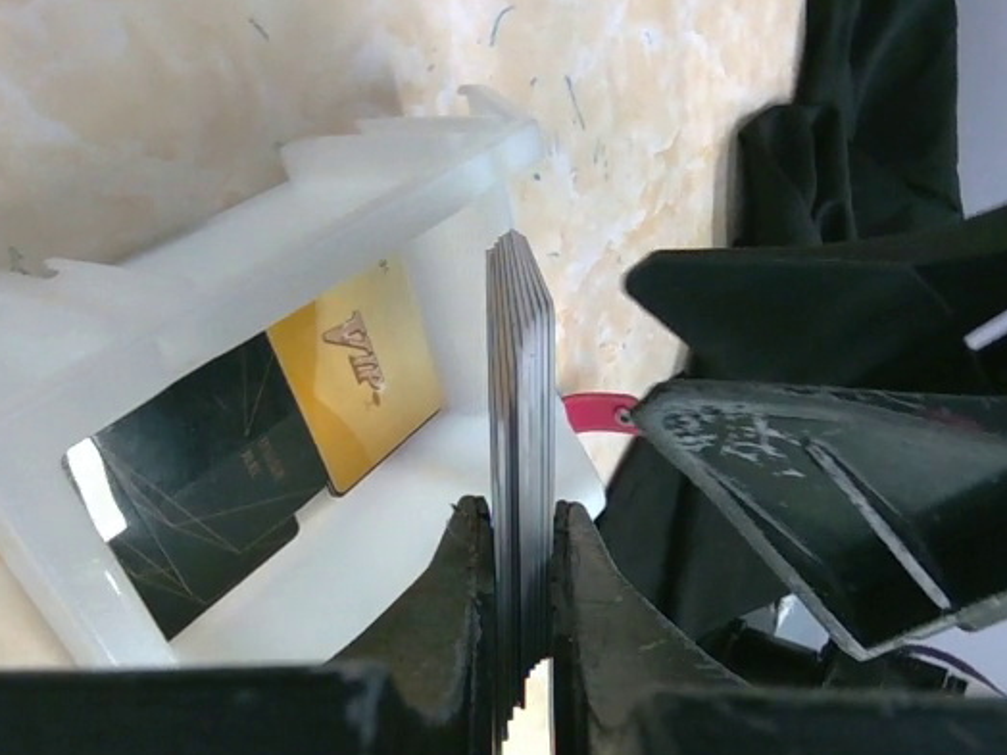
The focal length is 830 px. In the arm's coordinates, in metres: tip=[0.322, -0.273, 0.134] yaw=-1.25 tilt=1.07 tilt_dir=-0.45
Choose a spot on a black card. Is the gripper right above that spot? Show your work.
Black card: at (212, 465)
Going straight down, the gripper lands at: (189, 433)
Error right in the picture ≈ 0.006 m
Error up in the picture ≈ -0.010 m
Picture right, in the arm's axes = (cos(yaw), sin(yaw)) = (cos(-1.25), sin(-1.25)) = (0.315, -0.949)
Picture up, in the arm's axes = (-sin(yaw), cos(yaw)) = (0.949, 0.315)
Move = error right * picture right + error up * picture up = 0.006 * (0.315, -0.949) + (-0.010) * (0.949, 0.315) = (-0.008, -0.009) m
Target = tip + move = (0.322, -0.273) + (-0.008, -0.009) = (0.314, -0.282) m
Length of the move = sqrt((-0.008)^2 + (-0.009)^2) = 0.012 m
Lined up (within 0.02 m)? 0.012 < 0.02, so yes
